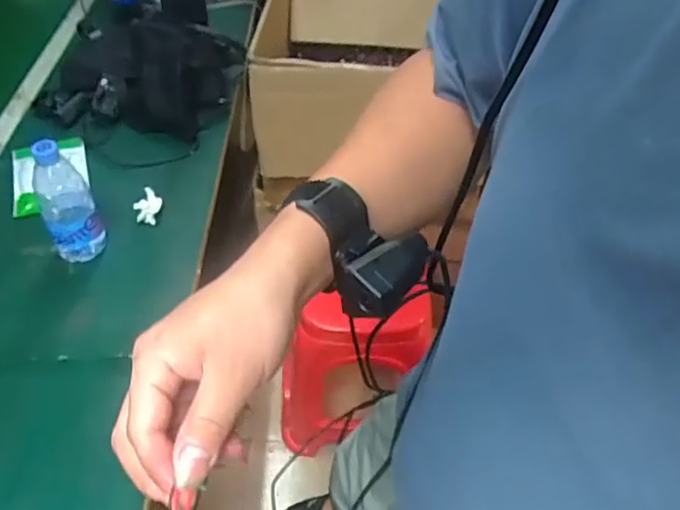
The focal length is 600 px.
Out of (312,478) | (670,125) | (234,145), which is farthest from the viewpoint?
(312,478)

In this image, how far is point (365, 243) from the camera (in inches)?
14.73

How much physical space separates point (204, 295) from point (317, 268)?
7.1 cm

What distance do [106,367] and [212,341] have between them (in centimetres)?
54.7

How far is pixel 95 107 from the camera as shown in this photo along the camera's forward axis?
1131mm

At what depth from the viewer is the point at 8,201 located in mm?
1003

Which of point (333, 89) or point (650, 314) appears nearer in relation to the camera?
point (650, 314)

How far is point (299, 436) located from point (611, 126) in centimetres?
130.8

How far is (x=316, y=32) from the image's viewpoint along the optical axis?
5.022 feet

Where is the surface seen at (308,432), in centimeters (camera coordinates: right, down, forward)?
(-7.7, 42.2, 145.2)

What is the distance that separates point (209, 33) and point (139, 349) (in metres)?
0.995

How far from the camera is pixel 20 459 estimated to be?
707mm

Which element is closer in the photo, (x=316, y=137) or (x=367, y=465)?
(x=367, y=465)

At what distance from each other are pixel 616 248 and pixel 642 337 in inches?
1.36

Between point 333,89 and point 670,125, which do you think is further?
point 333,89

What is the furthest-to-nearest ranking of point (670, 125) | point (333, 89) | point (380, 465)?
point (333, 89) → point (380, 465) → point (670, 125)

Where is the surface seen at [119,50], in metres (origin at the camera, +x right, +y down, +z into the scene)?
(-0.450, -0.418, 1.195)

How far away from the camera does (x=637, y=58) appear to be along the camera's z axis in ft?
0.726

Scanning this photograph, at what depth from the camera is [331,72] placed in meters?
1.002

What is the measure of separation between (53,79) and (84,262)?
460mm

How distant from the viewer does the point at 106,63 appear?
120.7 cm

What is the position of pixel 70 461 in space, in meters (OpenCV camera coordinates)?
(-0.318, 0.243, 0.716)

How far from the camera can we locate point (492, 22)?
32.9 cm
